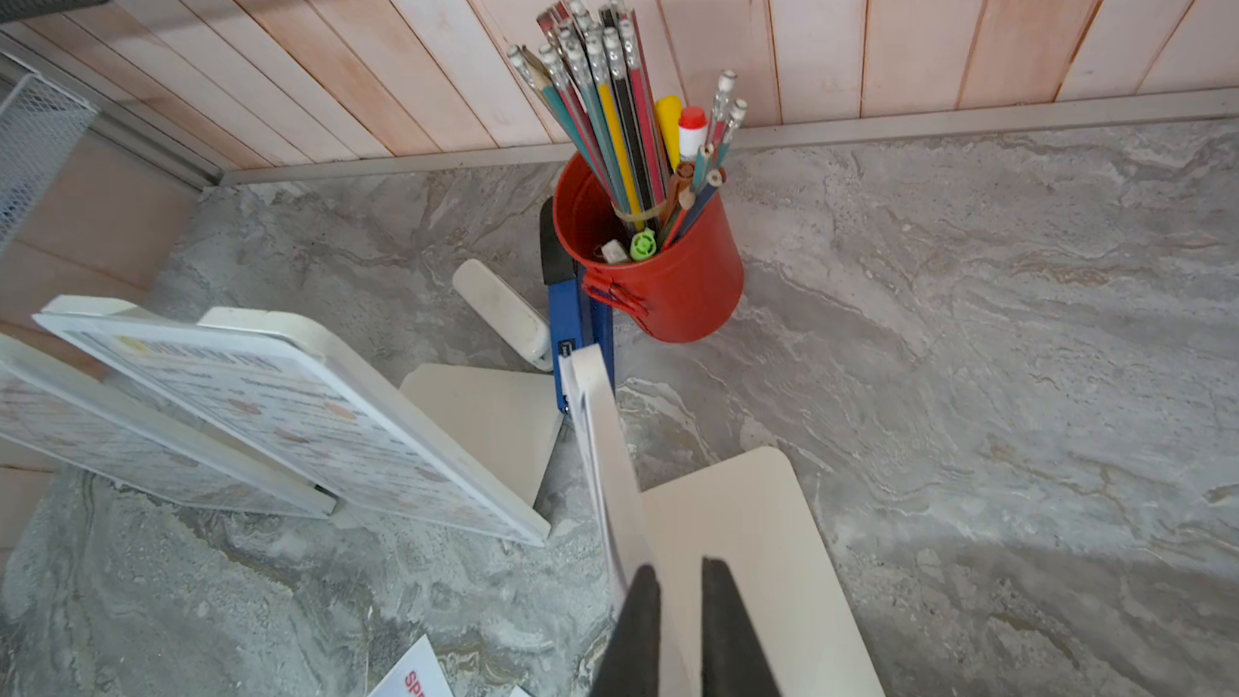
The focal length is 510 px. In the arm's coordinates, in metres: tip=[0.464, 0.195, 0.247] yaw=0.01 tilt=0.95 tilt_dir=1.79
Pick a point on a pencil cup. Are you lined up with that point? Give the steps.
Pencil cup: at (681, 289)
Going straight down, the gripper lands at: (797, 579)
Offset right in the picture ≈ -0.050 m
Offset up in the picture ≈ 0.143 m
Picture right, in the arm's axes = (cos(yaw), sin(yaw)) = (cos(0.01), sin(0.01)) = (1.000, 0.010)
Picture up, in the arm's axes = (-sin(yaw), cos(yaw)) = (-0.010, 1.000)
Move = offset right · picture right + offset up · picture up = -0.050 · (1.000, 0.010) + 0.143 · (-0.010, 1.000) = (-0.051, 0.142) m
Target = tip + move = (0.464, 0.195) + (-0.051, 0.142) = (0.413, 0.337) m
Distance to move = √((-0.051)² + 0.142²) = 0.151 m
Lined up (within 0.02 m)? 0.151 ≥ 0.02, so no
